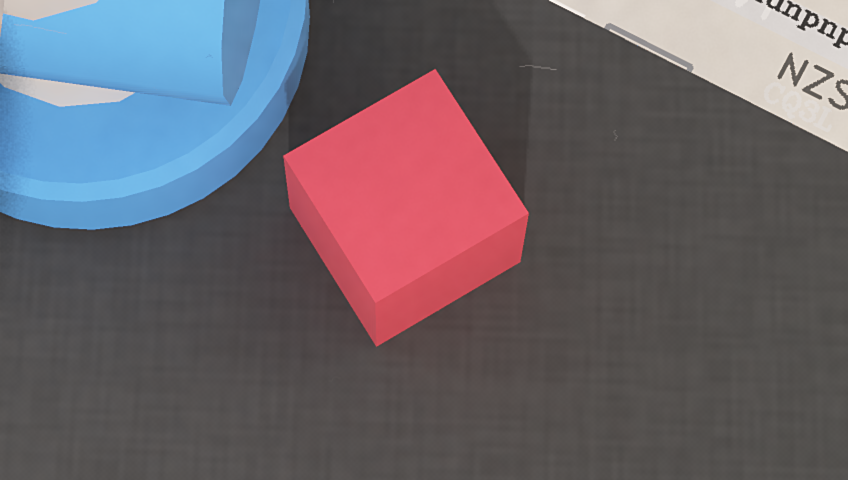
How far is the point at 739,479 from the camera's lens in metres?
0.738

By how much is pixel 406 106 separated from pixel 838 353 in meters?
0.144

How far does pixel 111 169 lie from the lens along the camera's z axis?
72.5cm

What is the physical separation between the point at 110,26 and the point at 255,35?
0.095 meters

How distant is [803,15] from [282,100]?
0.157 meters

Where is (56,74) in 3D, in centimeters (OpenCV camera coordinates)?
(-9.4, -4.2, 67.2)

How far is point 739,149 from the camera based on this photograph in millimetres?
766

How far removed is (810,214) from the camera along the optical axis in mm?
760

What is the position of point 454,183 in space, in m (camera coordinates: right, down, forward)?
(0.008, -0.015, 0.711)

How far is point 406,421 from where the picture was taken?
29.20 inches

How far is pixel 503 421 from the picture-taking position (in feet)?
2.435

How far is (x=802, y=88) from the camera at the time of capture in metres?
0.771

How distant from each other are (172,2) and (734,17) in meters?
0.205

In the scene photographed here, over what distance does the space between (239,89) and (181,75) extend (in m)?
0.072

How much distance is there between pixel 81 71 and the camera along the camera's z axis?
665 mm

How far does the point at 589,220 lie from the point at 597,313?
0.028 meters

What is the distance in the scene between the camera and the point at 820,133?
76.7 centimetres

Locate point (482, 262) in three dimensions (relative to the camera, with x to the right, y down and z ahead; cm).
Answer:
(1.6, 0.6, 72.9)
